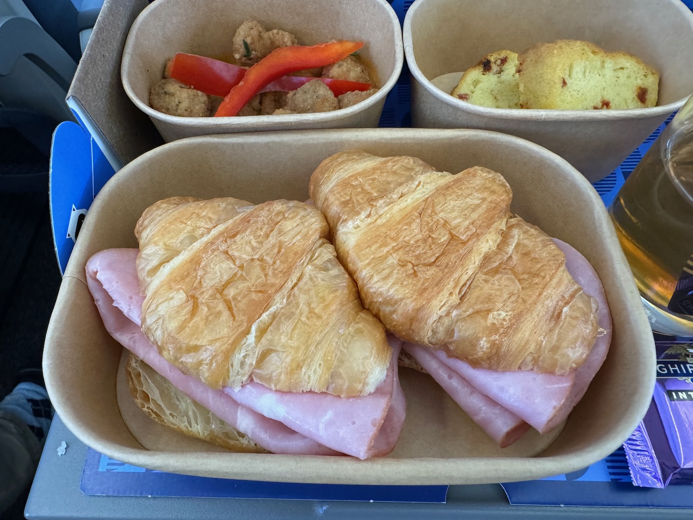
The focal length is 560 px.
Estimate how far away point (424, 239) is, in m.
0.162
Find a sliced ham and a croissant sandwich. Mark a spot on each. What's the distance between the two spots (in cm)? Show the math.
Sliced ham: pixel (256, 399), depth ≈ 15.5 cm
Croissant sandwich: pixel (249, 330), depth ≈ 15.3 cm
Gap in the image plane ≈ 1.9 cm
Depth gap = 15.5 - 15.3 = 0.2 cm
Total distance = sqrt(gap in the image plane^2 + depth gap^2) = sqrt(1.9^2 + 0.2^2) = 1.9 cm
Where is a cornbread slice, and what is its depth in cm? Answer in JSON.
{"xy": [584, 78], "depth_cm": 20.0}
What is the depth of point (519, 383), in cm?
15.7
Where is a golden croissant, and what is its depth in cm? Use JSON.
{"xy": [454, 262], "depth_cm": 15.8}
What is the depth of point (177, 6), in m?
0.222
